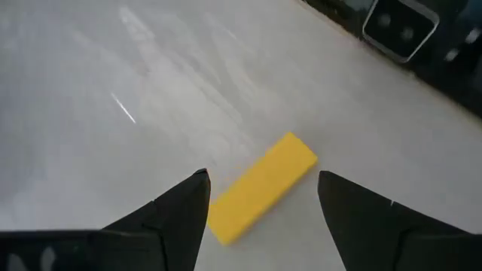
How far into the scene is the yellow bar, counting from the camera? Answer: Approximately 19.0 centimetres.
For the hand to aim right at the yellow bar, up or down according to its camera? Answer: Down.
